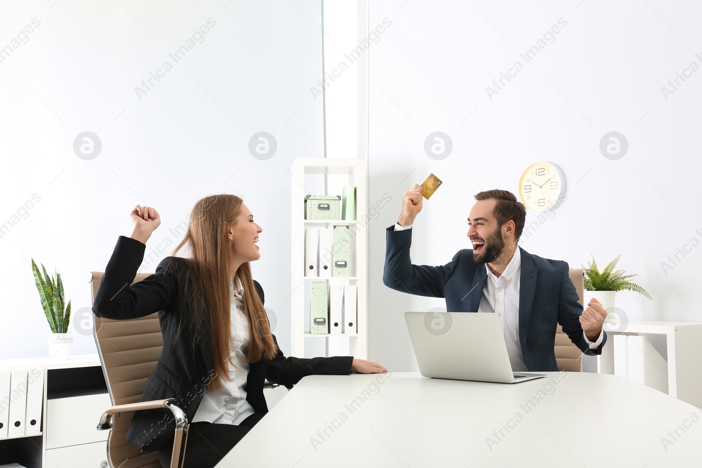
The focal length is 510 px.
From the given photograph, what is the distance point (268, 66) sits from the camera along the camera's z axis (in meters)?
4.10

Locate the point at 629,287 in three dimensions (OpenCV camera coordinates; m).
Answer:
(1.26, 0.24, 2.30)

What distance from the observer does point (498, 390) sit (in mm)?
1267

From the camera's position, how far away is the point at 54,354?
2750mm

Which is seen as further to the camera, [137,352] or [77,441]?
[77,441]

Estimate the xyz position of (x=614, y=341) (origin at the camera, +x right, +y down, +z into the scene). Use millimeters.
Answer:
(1140, 466, 2193)

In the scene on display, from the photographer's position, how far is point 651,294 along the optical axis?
90.2 inches

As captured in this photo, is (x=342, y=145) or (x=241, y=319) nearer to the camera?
(x=241, y=319)

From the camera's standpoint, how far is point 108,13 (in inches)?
139

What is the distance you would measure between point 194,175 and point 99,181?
0.64 meters

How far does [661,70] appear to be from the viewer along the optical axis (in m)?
2.27

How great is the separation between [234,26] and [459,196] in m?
2.26

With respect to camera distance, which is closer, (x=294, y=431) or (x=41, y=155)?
(x=294, y=431)

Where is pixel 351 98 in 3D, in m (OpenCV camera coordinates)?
(0.00, -1.05, 3.96)

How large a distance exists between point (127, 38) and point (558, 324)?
3.32 m

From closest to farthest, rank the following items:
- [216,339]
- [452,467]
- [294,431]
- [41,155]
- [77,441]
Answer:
[452,467] < [294,431] < [216,339] < [77,441] < [41,155]

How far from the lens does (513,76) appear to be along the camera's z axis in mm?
2941

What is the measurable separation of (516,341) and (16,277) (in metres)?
2.90

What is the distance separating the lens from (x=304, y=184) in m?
4.01

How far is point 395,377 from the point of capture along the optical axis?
59.4 inches

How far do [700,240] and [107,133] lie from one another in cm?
346

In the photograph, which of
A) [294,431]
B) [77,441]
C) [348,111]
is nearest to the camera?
[294,431]

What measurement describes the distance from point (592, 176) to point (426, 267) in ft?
3.22
